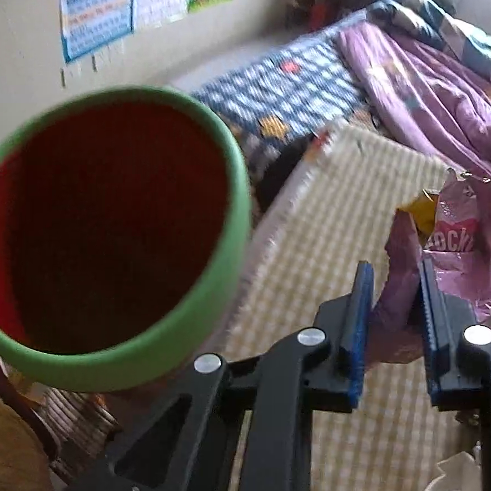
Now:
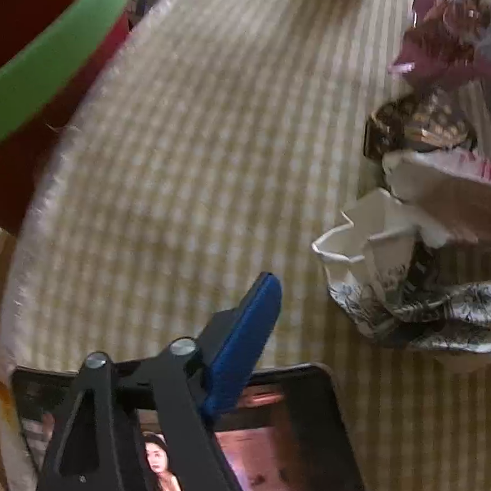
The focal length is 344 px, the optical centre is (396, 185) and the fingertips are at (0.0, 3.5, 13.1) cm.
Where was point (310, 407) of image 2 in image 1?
out of view
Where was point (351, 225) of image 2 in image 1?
[444, 476]
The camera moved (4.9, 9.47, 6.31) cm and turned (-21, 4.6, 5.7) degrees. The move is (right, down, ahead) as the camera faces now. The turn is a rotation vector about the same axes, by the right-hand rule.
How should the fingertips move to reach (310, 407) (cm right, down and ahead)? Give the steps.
Same point in image 1: out of view, so can't triangulate
Depth by eye ≈ 11.1 cm
Right of the camera ≈ -3.4 cm
Down from the camera ≈ 8.7 cm
Offset = (right, down, depth) - fingertips = (-3.4, 8.7, 11.1) - (0.0, 3.5, 13.1) = (-3.4, 5.2, -2.0) cm
Between the fingers? no
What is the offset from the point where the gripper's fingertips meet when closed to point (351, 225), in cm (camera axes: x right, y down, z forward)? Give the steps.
Same point in image 1: (444, 476)
Lens distortion: too large to triangulate
Depth by eye ≈ 14.3 cm
Right of the camera = (x - centre x) × depth / focal length = (351 - 396) × 14.3 / 344 = -1.9 cm
Down from the camera = (y - centre y) × depth / focal length = (225 - 185) × 14.3 / 344 = 1.7 cm
Offset = (right, down, depth) - fingertips = (-1.9, 1.7, 14.3) - (0.0, 3.5, 13.1) = (-1.9, -1.8, 1.2) cm
Between the fingers? no
